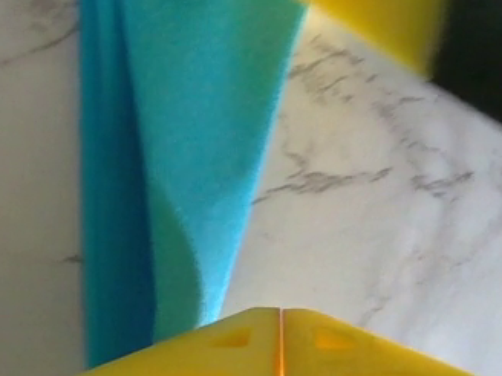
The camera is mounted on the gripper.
Query: Tell the distance of the fingers tips to the paper located at [179, 65].
Result: 4.6cm
